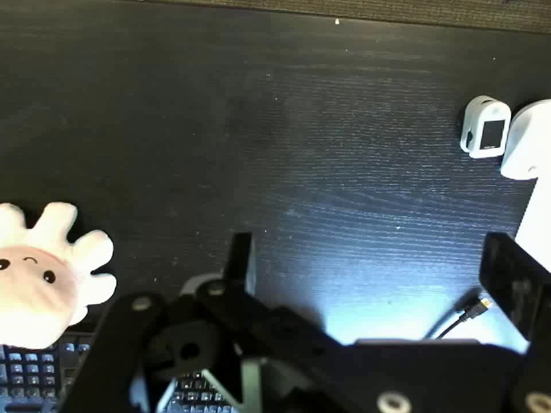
camera-to-point at column 379, row 293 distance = 57.6 cm
direct distance the point at column 200, row 158–the oximeter at column 485, row 127 = 30.4 cm
depth of the point at column 200, row 158 = 46.4 cm
lens-to-oximeter at column 485, row 127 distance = 43.3 cm
the point at column 304, row 176 depth (from camera) = 48.3 cm
the point at column 256, row 178 depth estimate = 48.0 cm
point-to-point distance the point at column 379, row 293–the point at column 451, row 63 = 30.8 cm
